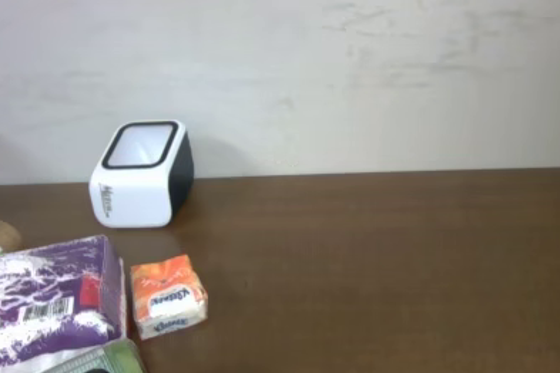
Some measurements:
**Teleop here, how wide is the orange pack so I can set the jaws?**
0.052 m.

